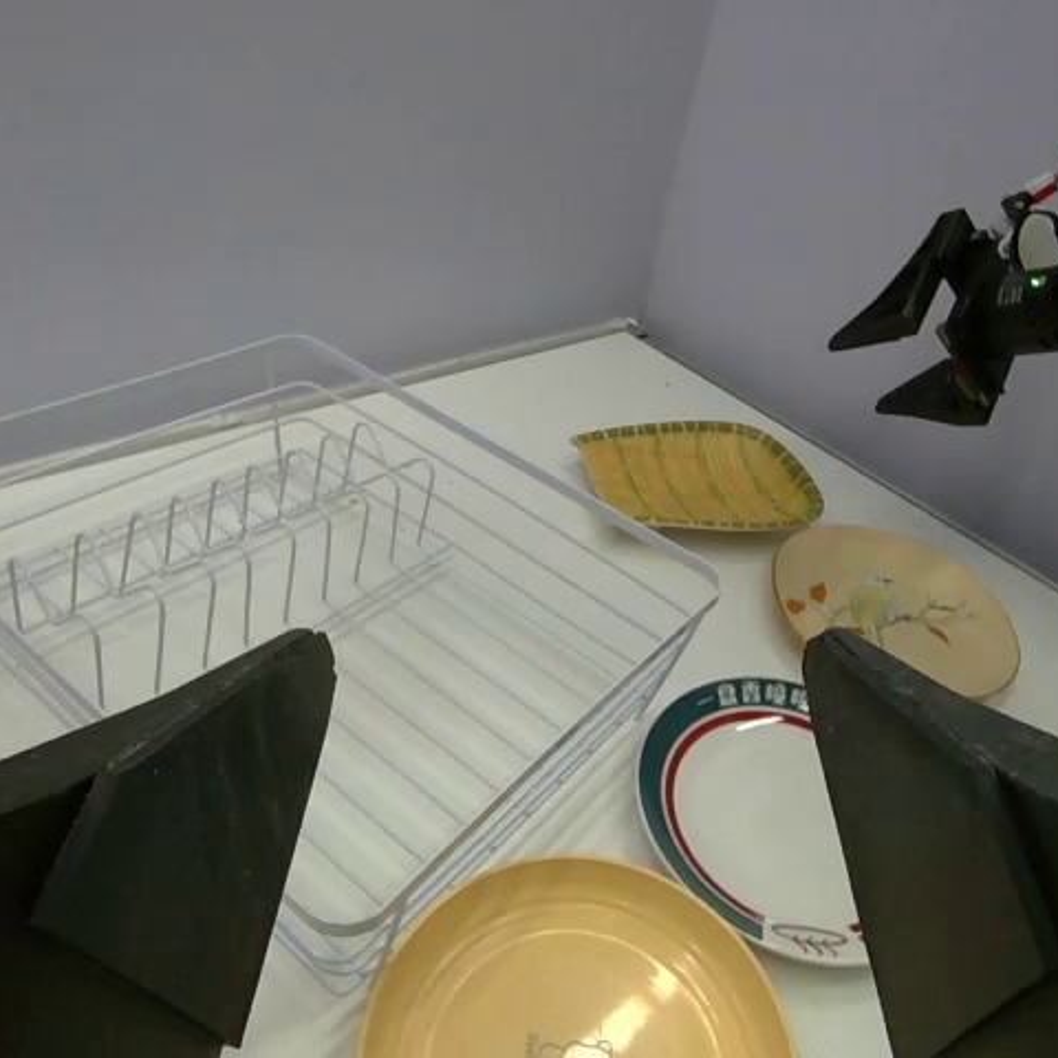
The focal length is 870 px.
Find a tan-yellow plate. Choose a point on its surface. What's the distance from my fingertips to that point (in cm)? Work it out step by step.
Where the fingertips would meet: at (567, 635), depth ≈ 14.9 cm
Tan-yellow plate: at (567, 957), depth ≈ 43.4 cm
Ahead = object depth - fingertip depth = 43.4 - 14.9 = 28.5 cm
Right of the fingertips ≈ -1.1 cm
Down from the fingertips ≈ 19.4 cm
Distance = √(ahead² + right² + down²) = √(28.5² + (-1.1)² + 19.4²) = 34.5 cm
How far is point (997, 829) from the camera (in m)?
0.08
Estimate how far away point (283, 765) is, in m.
0.13
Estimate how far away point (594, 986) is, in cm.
42.5
